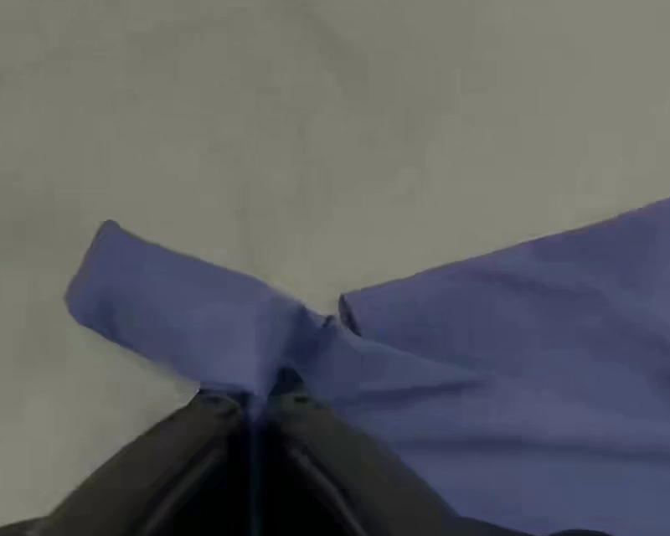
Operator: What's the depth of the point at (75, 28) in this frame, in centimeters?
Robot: ~14.2 centimeters
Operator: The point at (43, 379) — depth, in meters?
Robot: ~0.110 meters
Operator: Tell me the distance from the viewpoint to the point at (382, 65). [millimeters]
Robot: ~173 millimeters
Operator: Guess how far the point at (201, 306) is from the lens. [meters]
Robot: ~0.128 meters
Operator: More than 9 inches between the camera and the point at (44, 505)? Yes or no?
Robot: no
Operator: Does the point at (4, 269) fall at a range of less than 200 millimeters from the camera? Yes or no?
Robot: yes
